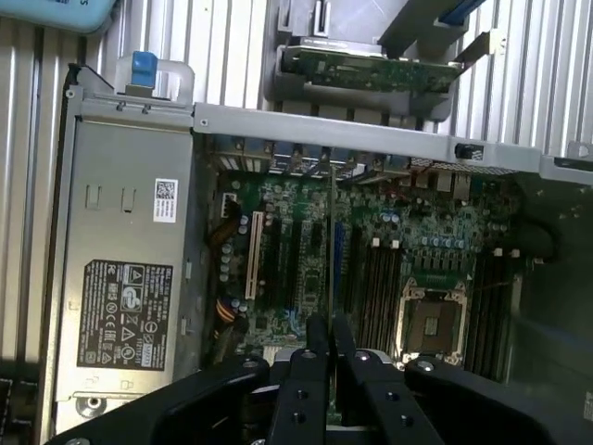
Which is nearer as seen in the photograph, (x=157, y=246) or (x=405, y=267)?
(x=157, y=246)

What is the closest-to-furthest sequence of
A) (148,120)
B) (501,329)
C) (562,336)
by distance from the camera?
(148,120) < (562,336) < (501,329)

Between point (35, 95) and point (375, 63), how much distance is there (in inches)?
12.97

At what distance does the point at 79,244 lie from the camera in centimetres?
21.2

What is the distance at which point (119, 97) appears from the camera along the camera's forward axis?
212mm

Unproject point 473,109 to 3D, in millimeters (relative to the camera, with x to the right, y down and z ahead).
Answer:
(204, -134, 415)

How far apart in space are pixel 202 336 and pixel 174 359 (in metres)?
0.125

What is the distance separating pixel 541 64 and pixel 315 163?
339mm

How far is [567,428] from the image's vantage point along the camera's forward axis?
0.074m

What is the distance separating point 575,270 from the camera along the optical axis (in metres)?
0.335

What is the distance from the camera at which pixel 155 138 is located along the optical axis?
0.216 meters

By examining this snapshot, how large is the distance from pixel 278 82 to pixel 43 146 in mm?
242

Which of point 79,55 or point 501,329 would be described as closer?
point 79,55

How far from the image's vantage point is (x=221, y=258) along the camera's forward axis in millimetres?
365

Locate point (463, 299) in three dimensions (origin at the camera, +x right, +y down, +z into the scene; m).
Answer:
(0.185, 0.080, 0.399)

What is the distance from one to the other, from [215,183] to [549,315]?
357 mm

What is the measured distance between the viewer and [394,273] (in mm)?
386

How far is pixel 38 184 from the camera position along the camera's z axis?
0.358 meters

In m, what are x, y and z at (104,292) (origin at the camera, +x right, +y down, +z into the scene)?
(-0.114, 0.039, 0.215)

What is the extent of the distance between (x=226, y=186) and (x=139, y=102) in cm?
15.9

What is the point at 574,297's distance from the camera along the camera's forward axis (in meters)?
0.335

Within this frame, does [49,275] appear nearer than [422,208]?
Yes

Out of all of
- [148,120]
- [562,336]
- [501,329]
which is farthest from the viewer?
[501,329]
